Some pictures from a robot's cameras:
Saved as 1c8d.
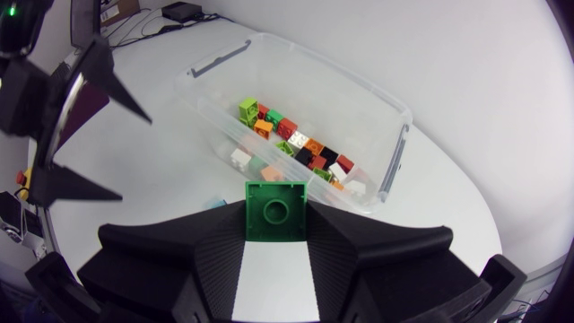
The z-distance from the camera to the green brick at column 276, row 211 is 97 mm.
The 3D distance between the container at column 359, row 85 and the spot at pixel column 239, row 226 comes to 260 mm.
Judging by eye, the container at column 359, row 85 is 268 mm from the camera.
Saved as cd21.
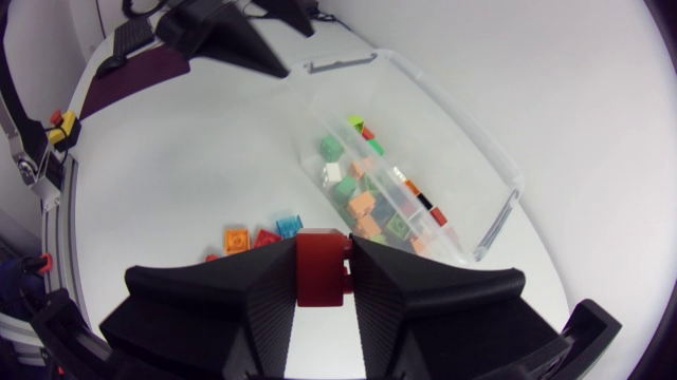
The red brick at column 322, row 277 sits 88 mm from the camera.
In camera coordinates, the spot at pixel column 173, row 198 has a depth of 315 mm.
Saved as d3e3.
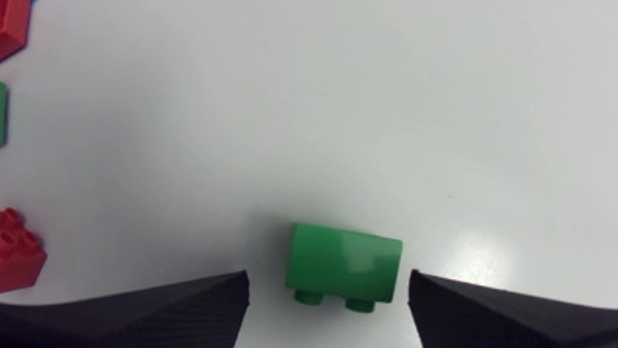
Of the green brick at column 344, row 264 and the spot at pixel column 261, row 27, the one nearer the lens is the green brick at column 344, row 264.
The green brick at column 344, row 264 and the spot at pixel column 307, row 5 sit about 107 mm from each other.
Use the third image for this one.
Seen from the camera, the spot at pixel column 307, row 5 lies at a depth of 143 mm.
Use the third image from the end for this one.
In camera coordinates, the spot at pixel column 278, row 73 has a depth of 337 mm.
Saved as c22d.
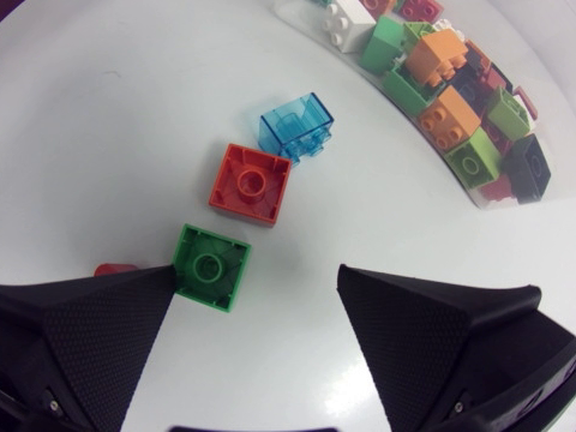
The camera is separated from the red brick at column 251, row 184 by 132 mm.
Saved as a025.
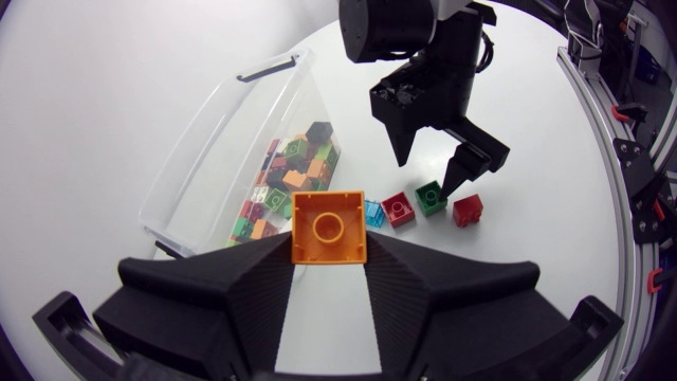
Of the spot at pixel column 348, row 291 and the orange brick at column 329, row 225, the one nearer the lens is the orange brick at column 329, row 225.
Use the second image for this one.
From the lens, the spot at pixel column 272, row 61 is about 158 mm away.
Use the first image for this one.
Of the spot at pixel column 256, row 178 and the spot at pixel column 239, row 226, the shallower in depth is the spot at pixel column 239, row 226.
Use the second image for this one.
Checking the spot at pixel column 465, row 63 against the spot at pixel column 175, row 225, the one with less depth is the spot at pixel column 175, row 225.
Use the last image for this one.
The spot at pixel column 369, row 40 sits 135 mm from the camera.
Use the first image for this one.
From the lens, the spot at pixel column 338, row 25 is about 476 mm away.
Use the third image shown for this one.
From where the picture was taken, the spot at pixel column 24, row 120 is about 134 mm away.
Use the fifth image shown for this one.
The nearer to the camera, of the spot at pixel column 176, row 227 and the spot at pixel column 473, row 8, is the spot at pixel column 473, row 8.
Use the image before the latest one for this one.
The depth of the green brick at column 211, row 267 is 122 mm.
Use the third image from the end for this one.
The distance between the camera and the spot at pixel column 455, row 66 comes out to 141 mm.
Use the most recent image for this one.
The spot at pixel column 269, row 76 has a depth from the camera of 344 mm.
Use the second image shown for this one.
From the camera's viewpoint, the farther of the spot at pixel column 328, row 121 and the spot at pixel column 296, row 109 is the spot at pixel column 296, row 109.
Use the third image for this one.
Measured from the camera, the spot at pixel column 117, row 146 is 134 mm away.
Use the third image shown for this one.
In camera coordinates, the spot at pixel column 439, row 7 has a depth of 145 mm.
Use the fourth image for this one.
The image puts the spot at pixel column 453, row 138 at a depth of 145 mm.
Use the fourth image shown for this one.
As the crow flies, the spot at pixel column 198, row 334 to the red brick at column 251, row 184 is 83 mm.
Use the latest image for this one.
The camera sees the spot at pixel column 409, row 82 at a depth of 178 mm.
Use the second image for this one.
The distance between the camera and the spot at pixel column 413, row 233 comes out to 209 mm.
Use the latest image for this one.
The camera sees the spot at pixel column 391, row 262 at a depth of 65 mm.
